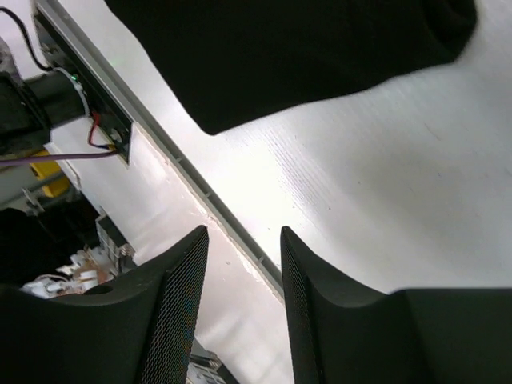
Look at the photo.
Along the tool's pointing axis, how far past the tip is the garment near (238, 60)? around 10.4 cm
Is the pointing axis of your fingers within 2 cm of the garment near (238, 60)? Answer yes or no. no
